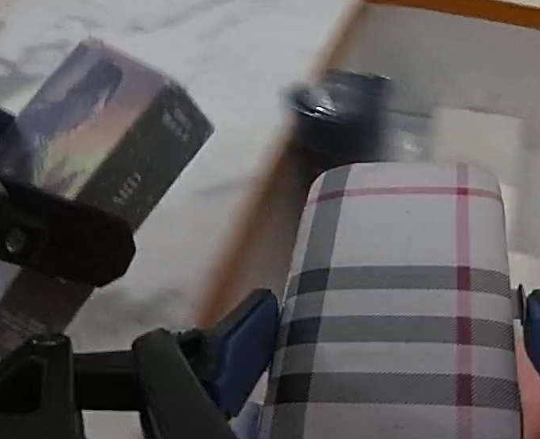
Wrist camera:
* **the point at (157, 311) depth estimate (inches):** 14
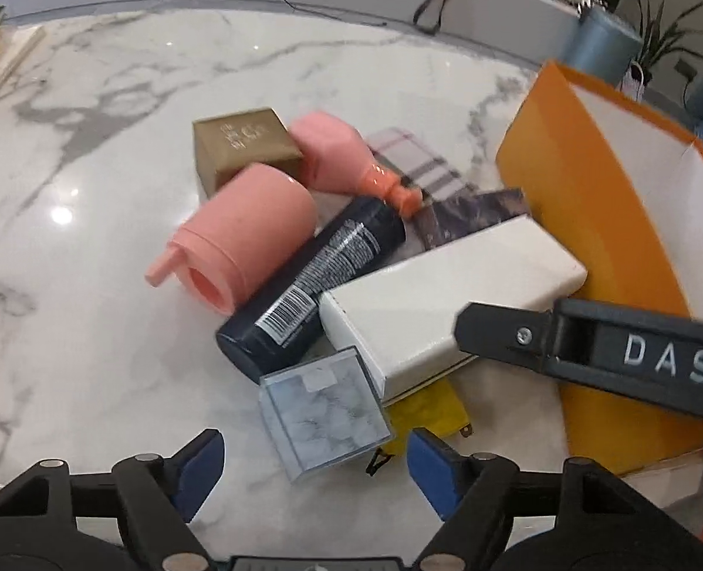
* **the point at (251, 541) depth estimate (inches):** 7
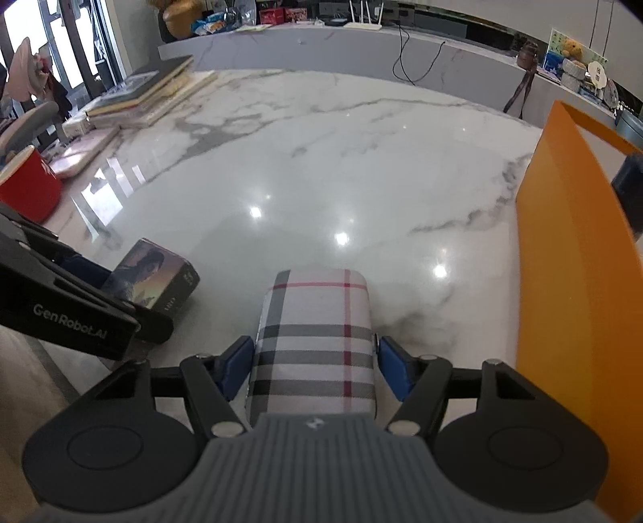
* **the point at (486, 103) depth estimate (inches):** 48
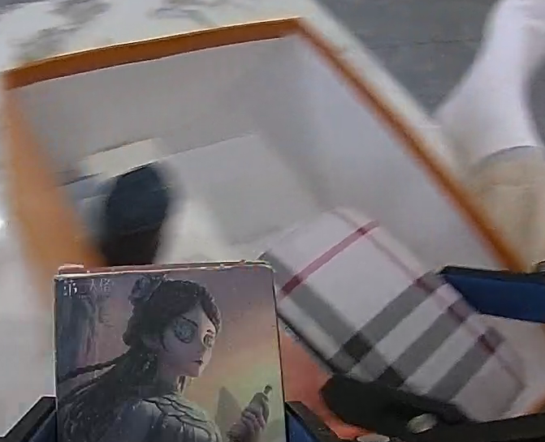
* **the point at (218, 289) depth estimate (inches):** 6
